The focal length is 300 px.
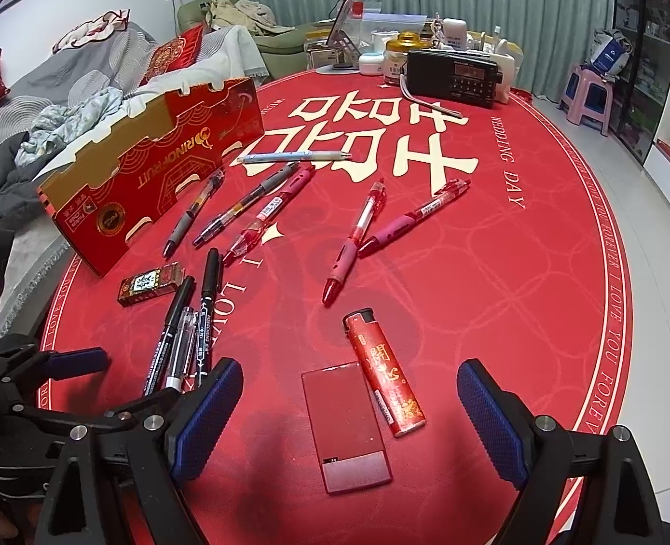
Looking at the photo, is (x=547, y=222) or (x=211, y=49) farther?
(x=211, y=49)

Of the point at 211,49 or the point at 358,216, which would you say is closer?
the point at 358,216

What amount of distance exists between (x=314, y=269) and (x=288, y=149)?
201 mm

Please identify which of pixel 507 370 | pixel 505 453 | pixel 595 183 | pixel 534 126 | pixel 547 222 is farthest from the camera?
pixel 534 126

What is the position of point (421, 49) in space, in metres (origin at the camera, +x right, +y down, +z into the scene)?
(0.142, -0.384, 0.390)

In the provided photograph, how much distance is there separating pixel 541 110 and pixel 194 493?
8.420 feet

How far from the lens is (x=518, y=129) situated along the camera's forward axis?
1.157 ft

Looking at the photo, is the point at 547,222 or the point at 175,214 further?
the point at 175,214

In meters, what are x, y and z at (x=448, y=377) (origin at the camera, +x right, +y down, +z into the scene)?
(0.065, 0.060, 0.154)

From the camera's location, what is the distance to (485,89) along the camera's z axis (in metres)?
0.381

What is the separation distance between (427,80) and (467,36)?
0.123m

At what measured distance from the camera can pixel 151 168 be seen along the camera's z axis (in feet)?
0.839

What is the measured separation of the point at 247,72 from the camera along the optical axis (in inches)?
51.80

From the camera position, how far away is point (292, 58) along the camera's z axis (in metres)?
1.550

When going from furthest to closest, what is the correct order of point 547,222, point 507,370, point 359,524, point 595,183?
point 595,183, point 547,222, point 507,370, point 359,524

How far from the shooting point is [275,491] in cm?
12.3

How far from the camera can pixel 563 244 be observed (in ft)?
0.673

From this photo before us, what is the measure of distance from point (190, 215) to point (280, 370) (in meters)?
0.190

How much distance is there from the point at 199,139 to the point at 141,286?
186mm

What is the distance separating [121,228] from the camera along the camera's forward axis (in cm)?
24.9

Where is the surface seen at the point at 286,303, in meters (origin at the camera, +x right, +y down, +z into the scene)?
(-0.033, 0.021, 0.198)

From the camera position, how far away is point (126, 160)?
225mm

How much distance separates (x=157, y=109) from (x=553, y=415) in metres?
0.665
